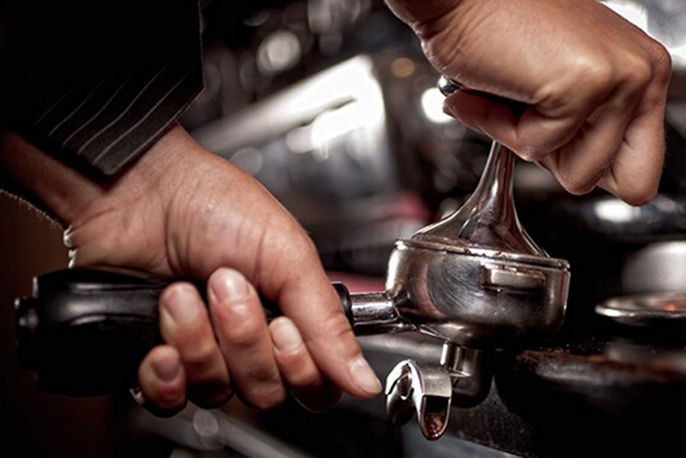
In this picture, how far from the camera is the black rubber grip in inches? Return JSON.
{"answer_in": 18.9}
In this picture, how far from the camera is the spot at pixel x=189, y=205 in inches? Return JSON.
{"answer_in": 22.9}
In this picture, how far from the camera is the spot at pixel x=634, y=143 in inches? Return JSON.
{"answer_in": 21.3}
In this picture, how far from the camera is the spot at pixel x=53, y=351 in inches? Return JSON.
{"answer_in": 19.0}
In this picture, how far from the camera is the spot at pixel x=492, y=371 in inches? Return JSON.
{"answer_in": 20.8}
